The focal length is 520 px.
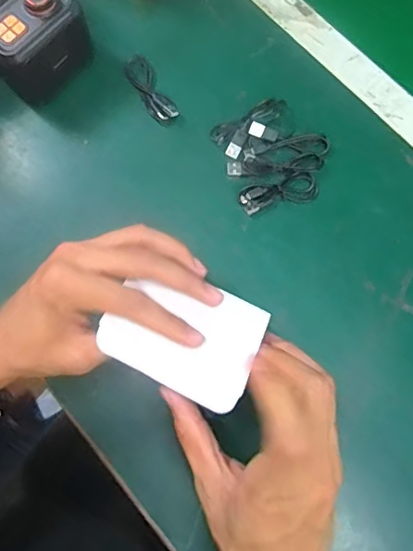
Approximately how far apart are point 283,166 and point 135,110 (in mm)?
153

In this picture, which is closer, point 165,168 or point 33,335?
point 33,335

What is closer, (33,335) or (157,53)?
(33,335)

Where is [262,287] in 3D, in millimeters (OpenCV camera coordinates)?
(49, 7, 480)

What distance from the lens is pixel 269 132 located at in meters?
0.48

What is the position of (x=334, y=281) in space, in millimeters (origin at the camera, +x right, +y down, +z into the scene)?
(112, 2, 475)

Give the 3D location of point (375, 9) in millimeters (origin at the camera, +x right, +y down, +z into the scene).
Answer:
(273, -432, 796)

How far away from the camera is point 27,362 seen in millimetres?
338

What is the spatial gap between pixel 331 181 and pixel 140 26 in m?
0.25

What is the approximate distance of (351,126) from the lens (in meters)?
0.49

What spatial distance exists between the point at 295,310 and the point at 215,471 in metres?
0.18

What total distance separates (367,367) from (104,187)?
0.933 feet

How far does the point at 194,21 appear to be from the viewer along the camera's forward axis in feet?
1.66

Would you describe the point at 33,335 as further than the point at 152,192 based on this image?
No

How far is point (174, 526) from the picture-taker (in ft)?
1.49

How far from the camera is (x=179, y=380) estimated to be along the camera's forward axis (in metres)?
0.34

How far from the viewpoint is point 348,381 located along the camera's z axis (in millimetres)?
466

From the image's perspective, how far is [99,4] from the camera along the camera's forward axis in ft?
1.60

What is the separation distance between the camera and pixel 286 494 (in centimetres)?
29.5

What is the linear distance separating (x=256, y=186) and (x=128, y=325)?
0.676 ft

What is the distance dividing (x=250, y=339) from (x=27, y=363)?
143mm
